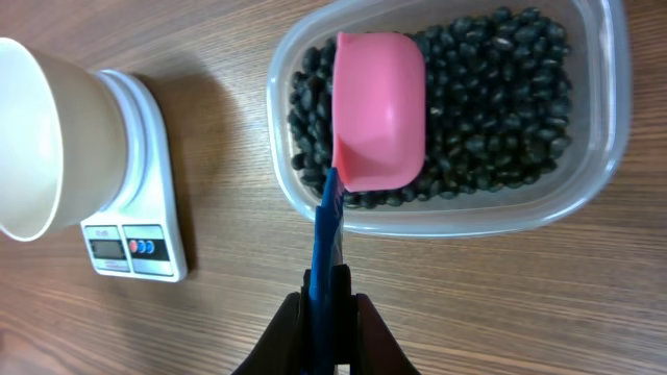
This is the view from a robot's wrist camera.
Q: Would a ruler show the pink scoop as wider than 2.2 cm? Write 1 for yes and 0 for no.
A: 1
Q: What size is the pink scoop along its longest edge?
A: roughly 6.6 cm
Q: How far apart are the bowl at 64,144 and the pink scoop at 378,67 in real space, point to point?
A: roughly 23.8 cm
